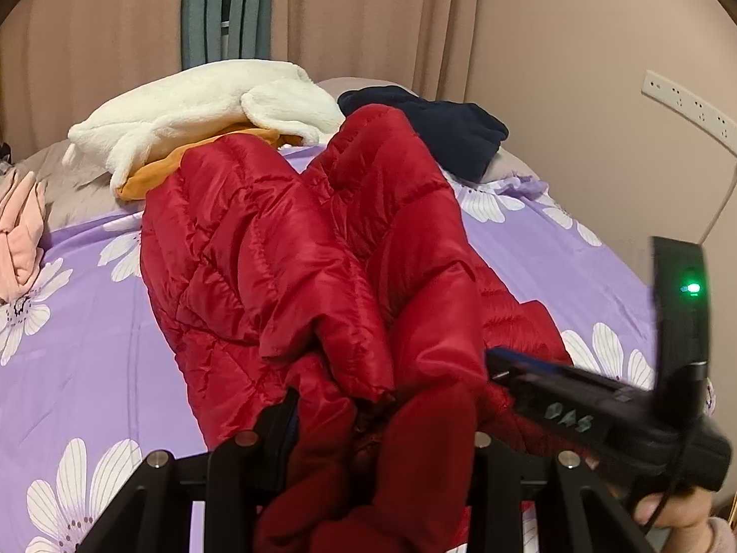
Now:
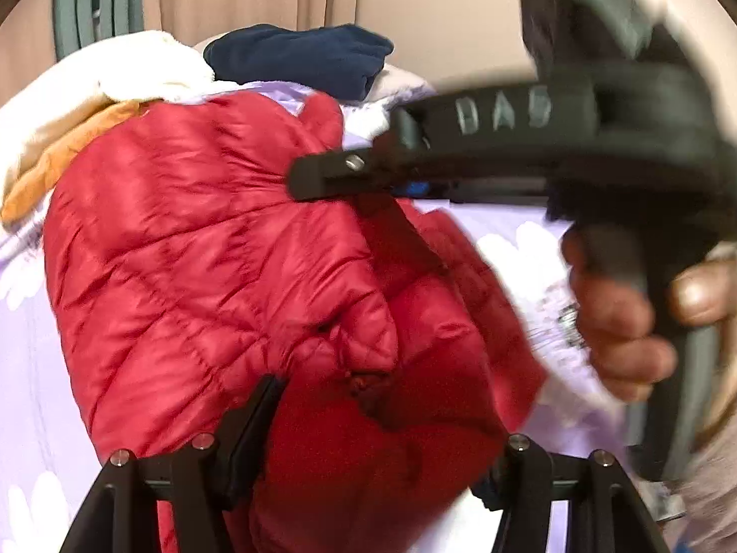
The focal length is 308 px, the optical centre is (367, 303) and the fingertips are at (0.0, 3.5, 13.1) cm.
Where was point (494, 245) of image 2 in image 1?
[572, 342]
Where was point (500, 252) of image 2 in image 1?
[577, 350]
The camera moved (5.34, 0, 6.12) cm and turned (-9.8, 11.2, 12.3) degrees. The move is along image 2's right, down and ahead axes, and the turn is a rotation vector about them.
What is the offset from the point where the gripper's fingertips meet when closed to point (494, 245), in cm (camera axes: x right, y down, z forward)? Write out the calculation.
Same point in image 1: (572, 342)
Lens distortion: too large to triangulate
Depth ≈ 29.8 cm
Right of the camera ≈ 13.2 cm
Down from the camera ≈ -6.0 cm
From the fingertips = (right, down, depth) − fingertips = (13.2, -6.0, 29.8) − (0.0, 3.5, 13.1) = (13.2, -9.5, 16.7) cm
If I closed now, would that point be between the fingertips? no
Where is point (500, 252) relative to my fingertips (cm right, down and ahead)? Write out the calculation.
Same point in image 1: (577, 350)
Lens distortion: too large to triangulate
Depth ≈ 29.3 cm
Right of the camera ≈ 13.6 cm
Down from the camera ≈ -5.3 cm
From the fingertips = (right, down, depth) − fingertips = (13.6, -5.3, 29.3) − (0.0, 3.5, 13.1) = (13.6, -8.8, 16.2) cm
If I closed now, would that point be between the fingertips? no
